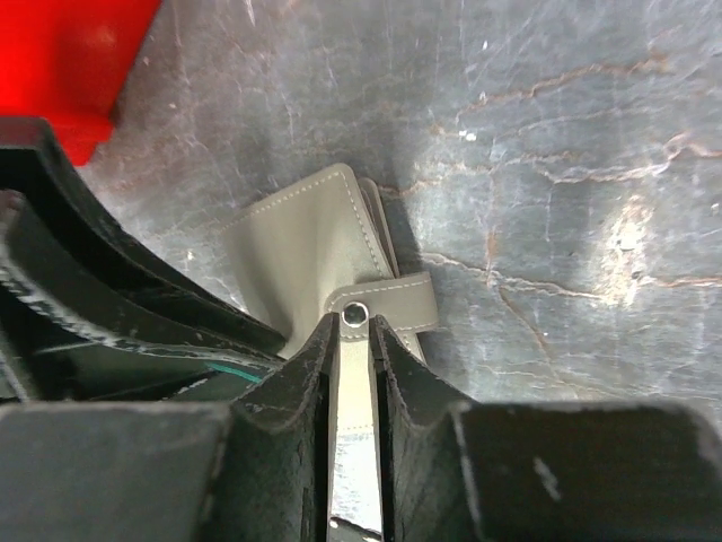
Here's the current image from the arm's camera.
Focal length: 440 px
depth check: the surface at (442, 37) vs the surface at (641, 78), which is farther The surface at (442, 37).
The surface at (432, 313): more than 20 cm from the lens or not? Nope.
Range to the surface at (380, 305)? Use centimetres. 16.1 cm.
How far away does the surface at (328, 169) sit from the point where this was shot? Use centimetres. 16.3 cm.
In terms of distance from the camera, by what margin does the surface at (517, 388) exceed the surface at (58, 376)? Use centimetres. 4.8 cm.
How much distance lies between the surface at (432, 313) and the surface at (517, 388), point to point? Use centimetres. 4.6 cm.
